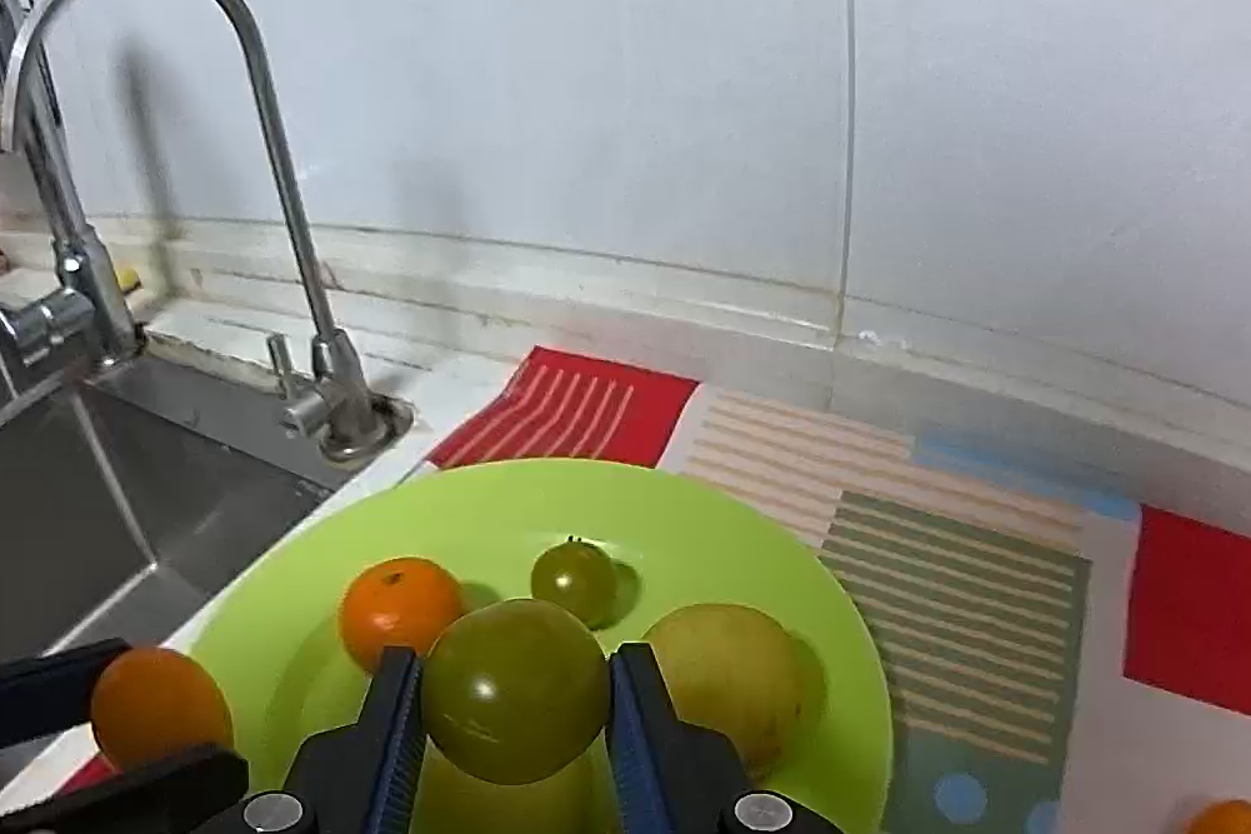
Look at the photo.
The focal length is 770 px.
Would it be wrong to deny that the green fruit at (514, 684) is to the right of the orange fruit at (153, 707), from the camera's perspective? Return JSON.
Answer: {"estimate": "yes"}
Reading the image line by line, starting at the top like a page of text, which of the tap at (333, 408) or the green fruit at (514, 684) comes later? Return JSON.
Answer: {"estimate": "the green fruit"}
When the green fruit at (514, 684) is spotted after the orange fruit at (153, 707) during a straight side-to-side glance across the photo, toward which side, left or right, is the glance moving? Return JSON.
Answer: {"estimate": "right"}
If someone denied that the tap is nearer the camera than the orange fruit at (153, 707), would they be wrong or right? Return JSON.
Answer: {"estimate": "right"}
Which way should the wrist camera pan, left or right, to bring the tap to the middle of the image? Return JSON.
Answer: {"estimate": "left"}
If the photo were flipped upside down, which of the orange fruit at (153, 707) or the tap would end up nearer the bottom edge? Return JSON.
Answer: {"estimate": "the tap"}
